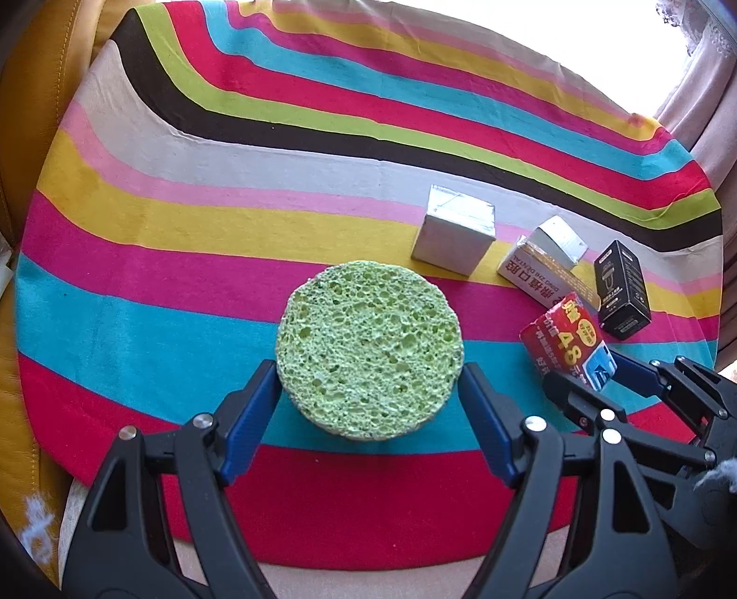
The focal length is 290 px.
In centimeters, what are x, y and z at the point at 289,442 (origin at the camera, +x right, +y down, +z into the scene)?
(-3.7, 6.6, 11.9)

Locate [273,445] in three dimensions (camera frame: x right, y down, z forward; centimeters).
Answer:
(-4.4, 6.8, 11.7)

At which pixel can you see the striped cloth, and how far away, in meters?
(179, 229), 0.168 meters

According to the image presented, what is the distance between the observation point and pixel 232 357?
134mm

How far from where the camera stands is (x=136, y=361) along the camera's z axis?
12.0 centimetres

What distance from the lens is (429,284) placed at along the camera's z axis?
4.97 inches

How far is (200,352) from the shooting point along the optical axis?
0.132 metres

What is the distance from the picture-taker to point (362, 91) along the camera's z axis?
30.3 centimetres

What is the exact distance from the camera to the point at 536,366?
14.4 cm

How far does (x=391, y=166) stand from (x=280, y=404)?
0.693 ft

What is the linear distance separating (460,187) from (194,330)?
239 mm

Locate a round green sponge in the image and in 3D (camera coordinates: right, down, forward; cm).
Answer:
(369,349), at (0.0, 1.9, 11.2)

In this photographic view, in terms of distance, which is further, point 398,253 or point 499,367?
point 398,253

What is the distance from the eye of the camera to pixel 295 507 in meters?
0.103

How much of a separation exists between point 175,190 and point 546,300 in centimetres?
29.6

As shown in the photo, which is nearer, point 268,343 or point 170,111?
point 268,343

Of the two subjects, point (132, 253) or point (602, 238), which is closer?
point (132, 253)

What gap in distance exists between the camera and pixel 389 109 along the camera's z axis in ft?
0.984

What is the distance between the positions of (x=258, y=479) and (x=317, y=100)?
356mm
